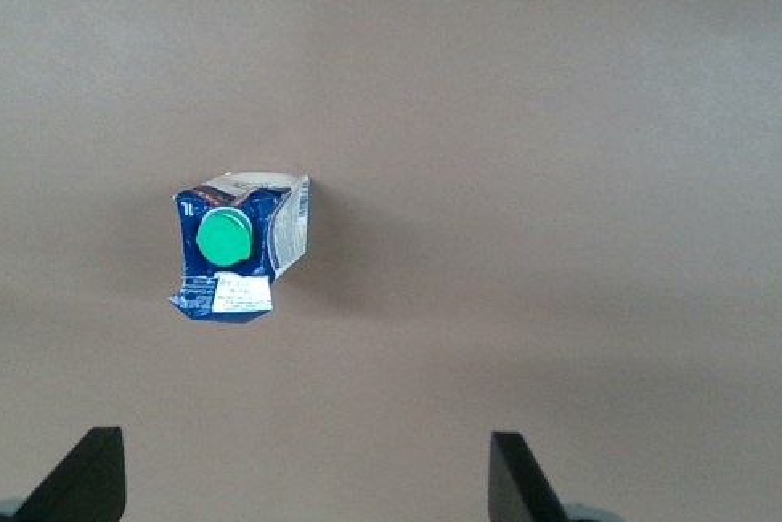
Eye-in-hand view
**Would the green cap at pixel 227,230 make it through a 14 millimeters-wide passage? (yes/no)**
No

